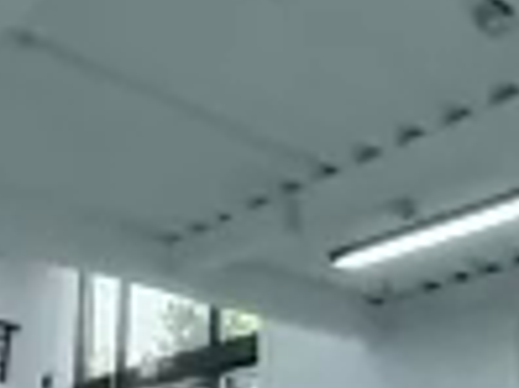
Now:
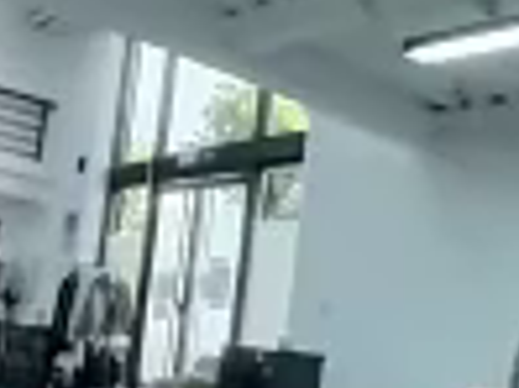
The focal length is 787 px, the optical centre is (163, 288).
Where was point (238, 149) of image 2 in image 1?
[195, 356]
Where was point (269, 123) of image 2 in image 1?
[222, 329]
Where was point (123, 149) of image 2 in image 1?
[85, 365]
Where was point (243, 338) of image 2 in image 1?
out of view
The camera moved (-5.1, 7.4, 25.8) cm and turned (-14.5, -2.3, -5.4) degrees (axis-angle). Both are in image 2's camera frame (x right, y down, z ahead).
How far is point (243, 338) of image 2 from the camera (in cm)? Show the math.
Match in image 1: out of view, so can't triangulate
Estimated depth ~ 480.5 cm
